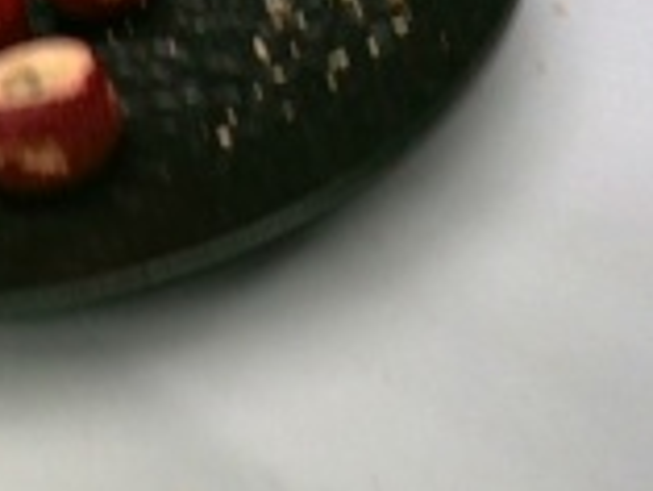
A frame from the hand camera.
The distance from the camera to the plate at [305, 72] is 7.7 in.
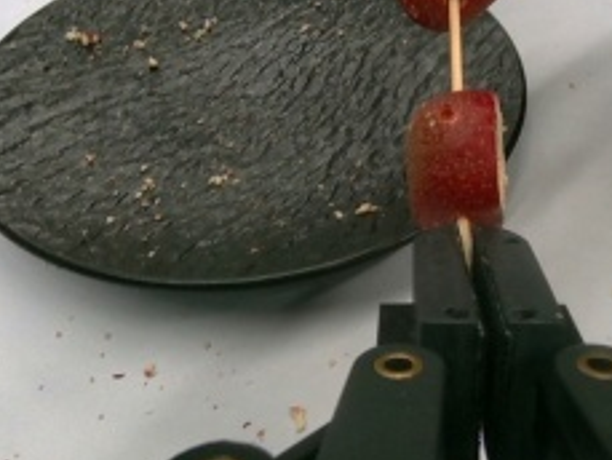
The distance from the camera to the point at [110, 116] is 9.3 in.
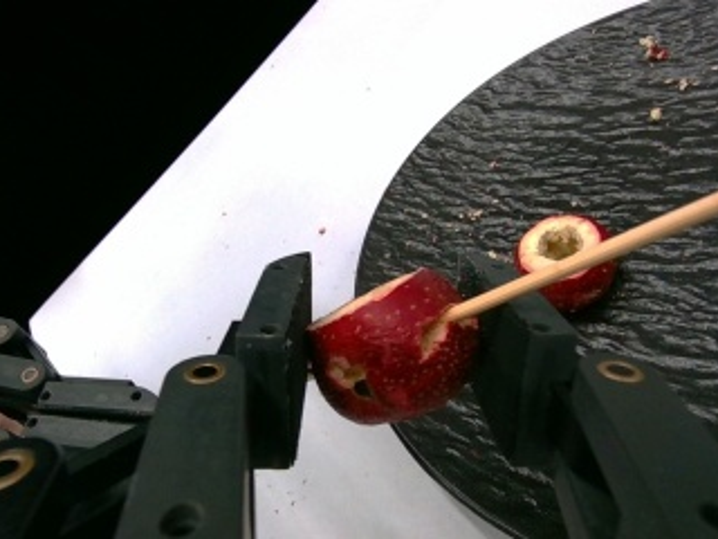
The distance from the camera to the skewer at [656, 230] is 2.6 in.
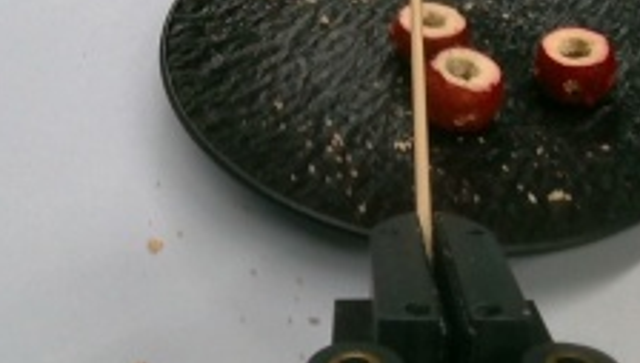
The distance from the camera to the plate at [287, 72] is 9.6 in.
